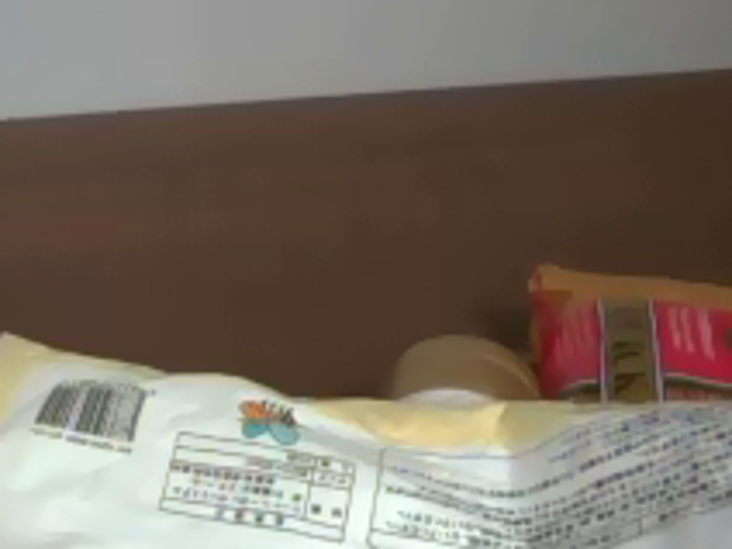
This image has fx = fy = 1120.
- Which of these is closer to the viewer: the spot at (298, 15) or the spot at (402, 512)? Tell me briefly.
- Closer: the spot at (402, 512)
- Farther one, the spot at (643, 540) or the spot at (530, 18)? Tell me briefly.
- The spot at (530, 18) is further away.
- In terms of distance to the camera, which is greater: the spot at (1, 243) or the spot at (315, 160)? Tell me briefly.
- The more distant is the spot at (315, 160).
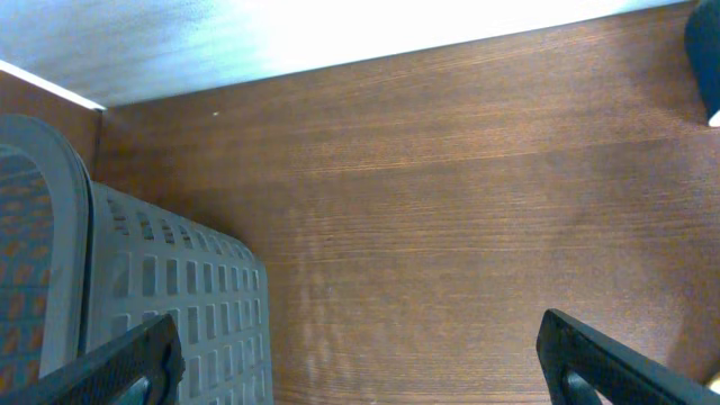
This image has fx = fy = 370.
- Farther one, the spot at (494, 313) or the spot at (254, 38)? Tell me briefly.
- The spot at (254, 38) is further away.
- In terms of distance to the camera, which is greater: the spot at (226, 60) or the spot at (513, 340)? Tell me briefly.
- The more distant is the spot at (226, 60).
